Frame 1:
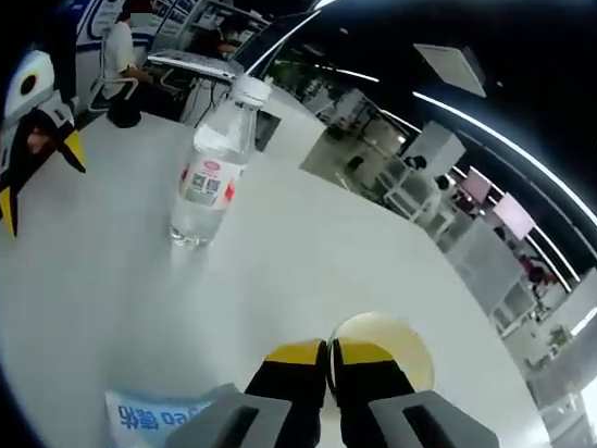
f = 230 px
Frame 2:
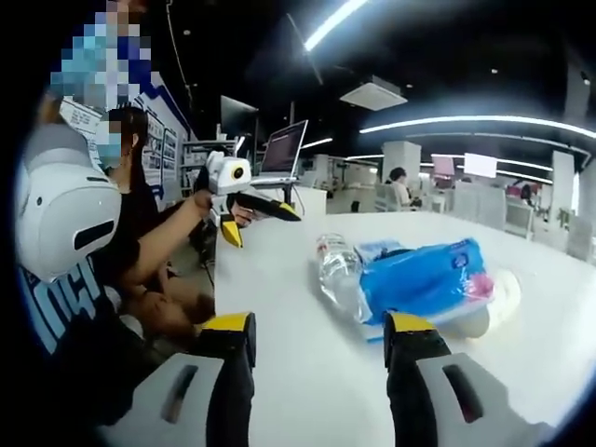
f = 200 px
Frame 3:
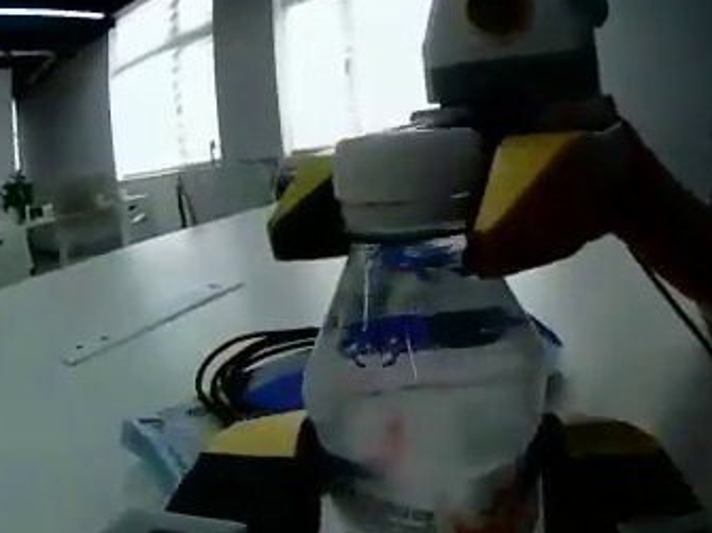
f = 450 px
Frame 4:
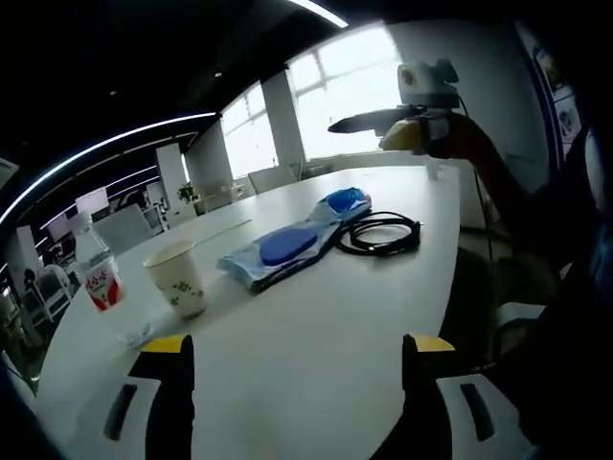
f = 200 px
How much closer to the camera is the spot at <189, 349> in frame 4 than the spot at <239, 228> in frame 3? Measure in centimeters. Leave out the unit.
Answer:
105.1
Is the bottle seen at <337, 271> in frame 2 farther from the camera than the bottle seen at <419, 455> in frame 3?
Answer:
yes
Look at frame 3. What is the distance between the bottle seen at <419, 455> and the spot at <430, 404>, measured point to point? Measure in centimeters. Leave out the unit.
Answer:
1.2
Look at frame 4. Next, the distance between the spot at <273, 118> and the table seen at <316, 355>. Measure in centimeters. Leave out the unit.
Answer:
366.1
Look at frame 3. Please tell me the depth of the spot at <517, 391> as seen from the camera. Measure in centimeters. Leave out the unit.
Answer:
8.4
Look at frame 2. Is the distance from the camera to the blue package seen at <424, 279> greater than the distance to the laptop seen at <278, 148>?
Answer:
no
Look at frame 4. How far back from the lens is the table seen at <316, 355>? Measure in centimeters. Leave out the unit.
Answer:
14.7
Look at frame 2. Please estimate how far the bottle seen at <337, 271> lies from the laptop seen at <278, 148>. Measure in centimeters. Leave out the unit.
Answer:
75.1
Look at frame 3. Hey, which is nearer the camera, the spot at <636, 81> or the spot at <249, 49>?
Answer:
spot at <636, 81>
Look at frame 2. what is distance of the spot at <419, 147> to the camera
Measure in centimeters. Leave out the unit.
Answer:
476.6
